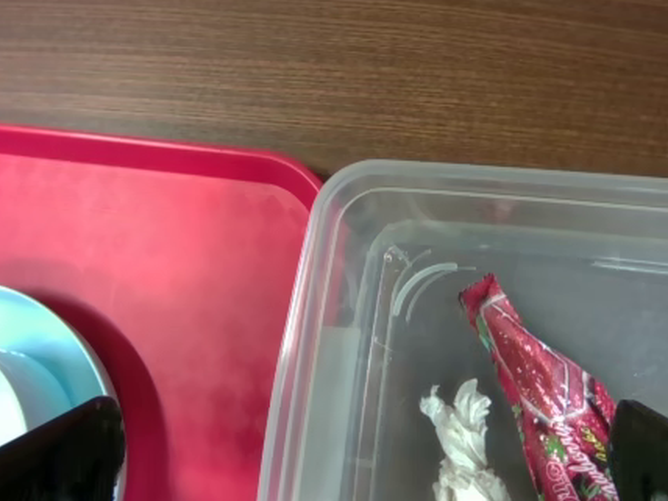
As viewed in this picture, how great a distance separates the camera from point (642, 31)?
24.3 centimetres

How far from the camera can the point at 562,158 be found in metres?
0.24

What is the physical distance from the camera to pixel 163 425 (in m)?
0.26

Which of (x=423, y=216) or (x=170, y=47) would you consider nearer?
(x=423, y=216)

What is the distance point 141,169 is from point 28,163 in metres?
0.07

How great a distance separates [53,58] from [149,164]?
101mm

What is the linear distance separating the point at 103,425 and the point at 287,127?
20.6 centimetres

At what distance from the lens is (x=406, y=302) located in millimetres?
243

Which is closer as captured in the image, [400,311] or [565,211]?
[565,211]

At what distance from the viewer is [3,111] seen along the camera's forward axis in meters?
0.31

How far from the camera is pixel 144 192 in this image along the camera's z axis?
0.28m

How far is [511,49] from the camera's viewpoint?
10.04 inches

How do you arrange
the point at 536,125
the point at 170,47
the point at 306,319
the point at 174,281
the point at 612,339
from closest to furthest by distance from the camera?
1. the point at 306,319
2. the point at 612,339
3. the point at 536,125
4. the point at 174,281
5. the point at 170,47

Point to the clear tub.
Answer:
[308,317]

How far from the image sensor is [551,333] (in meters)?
0.23

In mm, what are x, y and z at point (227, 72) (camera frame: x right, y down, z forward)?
(-59, -100, 285)

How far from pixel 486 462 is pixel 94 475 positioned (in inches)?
6.40

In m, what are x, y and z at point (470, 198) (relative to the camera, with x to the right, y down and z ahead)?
(0.043, -0.016, 0.156)
